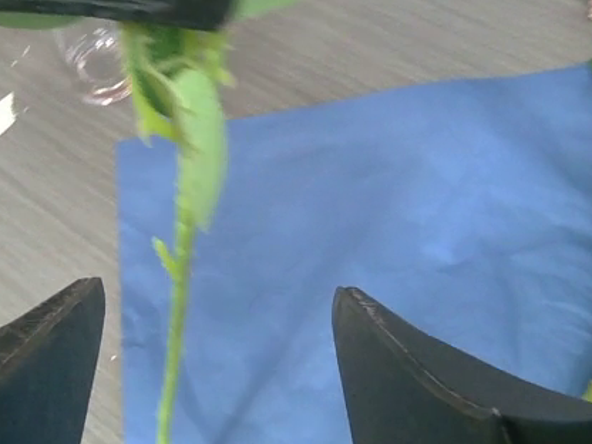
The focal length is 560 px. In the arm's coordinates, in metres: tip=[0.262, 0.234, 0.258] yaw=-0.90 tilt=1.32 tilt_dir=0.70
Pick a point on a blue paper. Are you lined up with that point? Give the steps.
Blue paper: at (477, 204)
Spot straight below the gripper: (272, 416)
Offset right in the picture ≈ 0.154 m
Offset up in the picture ≈ 0.144 m
Picture right, in the arm's axes = (cos(yaw), sin(yaw)) = (cos(-0.90), sin(-0.90)) = (0.622, -0.783)
Picture up, in the arm's axes = (-sin(yaw), cos(yaw)) = (0.783, 0.622)
Move = offset right * picture right + offset up * picture up = 0.154 * (0.622, -0.783) + 0.144 * (0.783, 0.622) = (0.209, -0.031) m
Goal = tip + move = (0.262, 0.234) + (0.209, -0.031) = (0.471, 0.203) m
Distance to move = sqrt(0.209^2 + (-0.031)^2) = 0.211 m
Lined up (within 0.02 m)? 0.211 >= 0.02, so no
